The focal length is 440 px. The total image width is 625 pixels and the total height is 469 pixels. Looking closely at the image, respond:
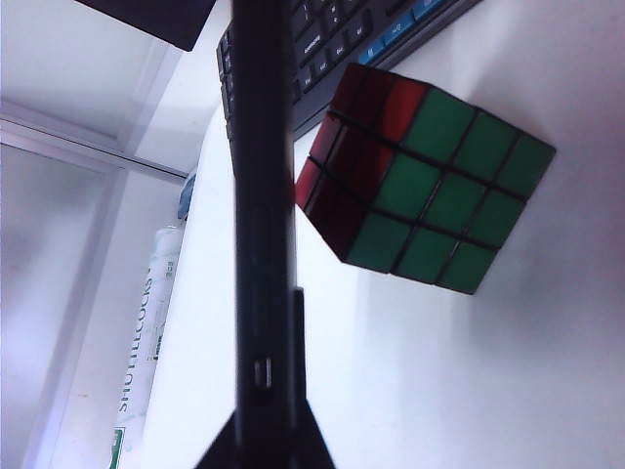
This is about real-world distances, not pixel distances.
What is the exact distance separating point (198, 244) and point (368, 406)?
1.199 ft

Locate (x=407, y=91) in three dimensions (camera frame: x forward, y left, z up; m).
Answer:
(0.128, -0.026, 0.041)

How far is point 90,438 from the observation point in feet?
2.200

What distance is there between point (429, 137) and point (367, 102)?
2.7cm

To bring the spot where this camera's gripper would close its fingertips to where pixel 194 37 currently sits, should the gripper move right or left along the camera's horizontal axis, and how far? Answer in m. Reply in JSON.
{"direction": "left", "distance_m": 0.100}

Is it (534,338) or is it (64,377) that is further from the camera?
(64,377)

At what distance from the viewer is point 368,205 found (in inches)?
5.21

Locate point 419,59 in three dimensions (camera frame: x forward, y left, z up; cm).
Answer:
(23.0, -5.2, 9.0)

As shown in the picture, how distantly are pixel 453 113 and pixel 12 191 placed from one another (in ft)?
2.630

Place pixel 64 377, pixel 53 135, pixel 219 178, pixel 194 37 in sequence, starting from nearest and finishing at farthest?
pixel 194 37
pixel 219 178
pixel 64 377
pixel 53 135

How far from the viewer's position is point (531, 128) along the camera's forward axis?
0.526ft

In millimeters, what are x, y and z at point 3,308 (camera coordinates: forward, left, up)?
(677, 479, -114)

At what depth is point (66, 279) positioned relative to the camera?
2.376 feet

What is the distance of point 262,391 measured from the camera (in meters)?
0.086

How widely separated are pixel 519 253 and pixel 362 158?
0.064 m

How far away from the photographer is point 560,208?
0.471 ft

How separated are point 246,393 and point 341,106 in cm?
10.8

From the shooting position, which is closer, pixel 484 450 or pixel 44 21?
pixel 484 450

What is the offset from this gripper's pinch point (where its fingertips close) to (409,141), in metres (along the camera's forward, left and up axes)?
(0.032, -0.035, 0.064)

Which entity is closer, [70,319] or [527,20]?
[527,20]

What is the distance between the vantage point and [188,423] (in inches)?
15.70

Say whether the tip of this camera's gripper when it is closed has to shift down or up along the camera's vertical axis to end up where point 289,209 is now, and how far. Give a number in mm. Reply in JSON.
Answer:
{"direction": "up", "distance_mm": 42}

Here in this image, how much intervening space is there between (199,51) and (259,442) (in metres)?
0.533

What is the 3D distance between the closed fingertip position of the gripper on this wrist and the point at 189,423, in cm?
34.5

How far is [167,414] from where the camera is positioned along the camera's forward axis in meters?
0.458

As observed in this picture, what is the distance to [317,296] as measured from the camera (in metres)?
0.262

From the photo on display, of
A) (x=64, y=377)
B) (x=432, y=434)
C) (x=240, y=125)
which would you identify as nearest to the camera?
(x=240, y=125)
